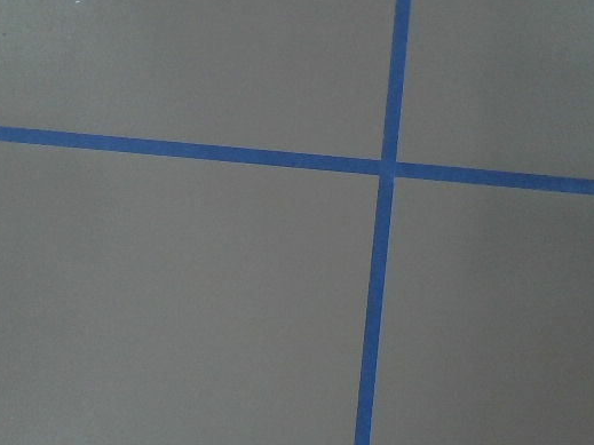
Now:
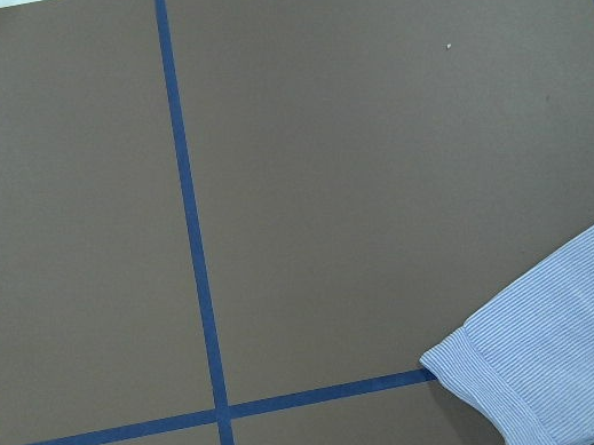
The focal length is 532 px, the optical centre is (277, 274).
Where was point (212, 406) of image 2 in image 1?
[378, 158]
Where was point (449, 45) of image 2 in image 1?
out of view
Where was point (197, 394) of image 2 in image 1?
[365, 139]
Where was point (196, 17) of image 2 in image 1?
out of view
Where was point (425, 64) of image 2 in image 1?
out of view
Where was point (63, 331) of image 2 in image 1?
[232, 27]
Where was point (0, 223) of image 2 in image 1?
out of view
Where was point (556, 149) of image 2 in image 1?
out of view
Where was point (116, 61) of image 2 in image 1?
out of view
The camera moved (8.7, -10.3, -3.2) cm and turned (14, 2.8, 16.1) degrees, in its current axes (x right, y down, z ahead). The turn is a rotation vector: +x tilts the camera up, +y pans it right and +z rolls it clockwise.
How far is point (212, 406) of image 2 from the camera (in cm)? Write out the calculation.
Match in image 1: (378, 158)
Lens distortion: small
Without the rotation = (378, 158) rotated by (-14, -2.8, -16.1) degrees = (332, 270)
Shift in y = 270 - 406 = -136 px
Pixels from centre = 270 - 274 = -4 px
Depth = (focal length × move down - pixels from centre × move ahead) / shift = (532 × (-10.3) - (-4) × (-3.2)) / (-136) = (-5479.6 - 12.8) / (-136) = -5492.4 / (-136) = 40.4 cm
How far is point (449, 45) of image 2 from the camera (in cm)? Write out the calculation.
Match in image 1: out of view, so can't triangulate
Depth ≈ 47.2 cm
